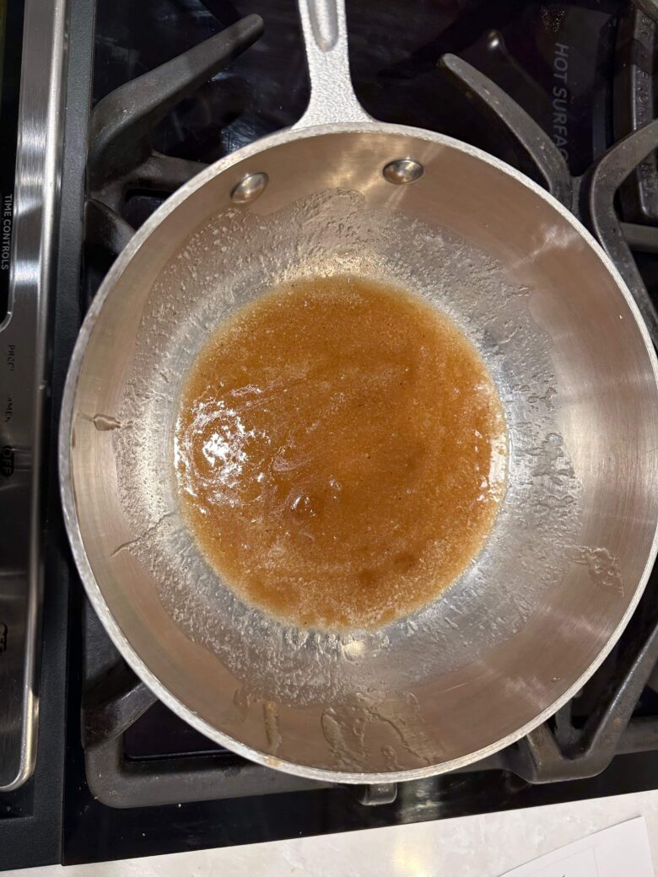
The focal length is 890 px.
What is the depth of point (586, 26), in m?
0.332
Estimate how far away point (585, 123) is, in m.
0.330
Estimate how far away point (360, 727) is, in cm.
31.1
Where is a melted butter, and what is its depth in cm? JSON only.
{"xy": [341, 453], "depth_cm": 34.1}
